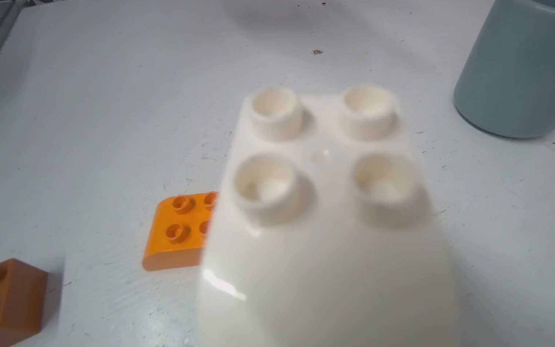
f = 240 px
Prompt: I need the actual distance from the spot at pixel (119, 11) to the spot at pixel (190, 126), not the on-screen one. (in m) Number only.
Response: 0.278

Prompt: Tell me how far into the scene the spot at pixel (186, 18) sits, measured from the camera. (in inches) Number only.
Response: 13.3

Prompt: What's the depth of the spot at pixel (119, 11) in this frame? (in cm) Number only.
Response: 36.2

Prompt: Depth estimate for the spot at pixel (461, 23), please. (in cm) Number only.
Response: 29.1

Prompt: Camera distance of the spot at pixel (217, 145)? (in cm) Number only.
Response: 18.5

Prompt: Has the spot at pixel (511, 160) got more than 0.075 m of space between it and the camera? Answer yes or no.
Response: yes

